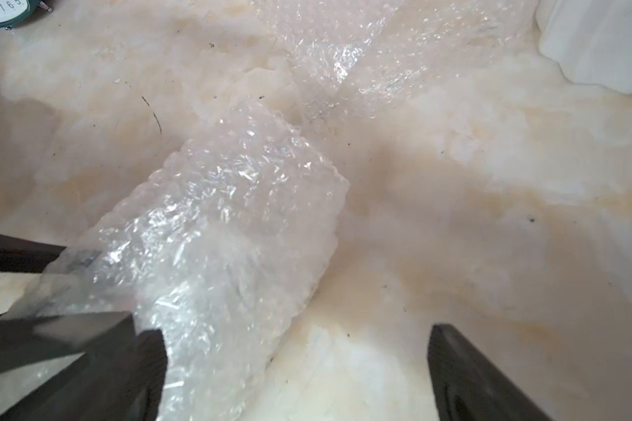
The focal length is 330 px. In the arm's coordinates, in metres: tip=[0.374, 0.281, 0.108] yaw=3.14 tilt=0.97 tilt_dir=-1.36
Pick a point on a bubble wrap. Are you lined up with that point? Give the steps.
Bubble wrap: at (207, 255)
Going straight down, the gripper lands at: (347, 354)
Offset right in the picture ≈ -0.043 m
Offset up in the picture ≈ 0.034 m
Picture right, in the arm's axes = (cos(yaw), sin(yaw)) = (cos(3.14), sin(3.14)) = (-1.000, 0.002)
Picture up, in the arm's axes = (-sin(yaw), cos(yaw)) = (-0.002, -1.000)
Move = offset right × picture right + offset up × picture up = -0.043 × (-1.000, 0.002) + 0.034 × (-0.002, -1.000) = (0.043, -0.034) m
Goal = tip + move = (0.374, 0.281) + (0.043, -0.034) = (0.417, 0.247) m
Length of the move = √(0.043² + (-0.034)²) = 0.055 m
Lined up (within 0.02 m)? 0.055 ≥ 0.02, so no
